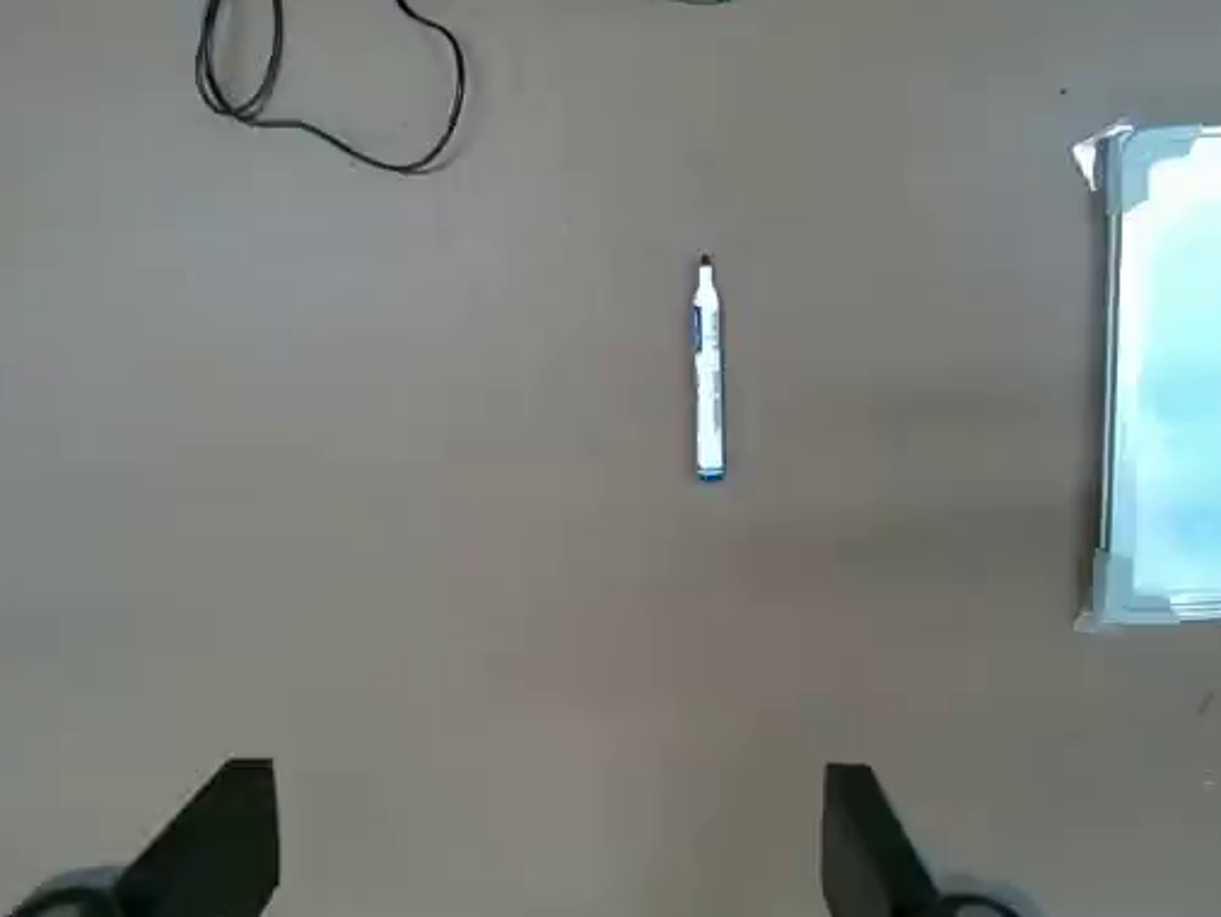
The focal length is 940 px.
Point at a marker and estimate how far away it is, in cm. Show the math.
Location: (708, 380)
Opposite edges: (705, 254), (711, 481)
Span in pixels = √((711 - 705)² + (481 - 254)²) = 227 px
Actual span ≈ 13.8 cm
Depth = focal length · actual span / span in pixels = 940 · 13.8 / 227 = 57.1 cm
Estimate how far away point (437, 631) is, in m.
0.613
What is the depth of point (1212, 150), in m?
0.528
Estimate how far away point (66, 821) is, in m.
0.652
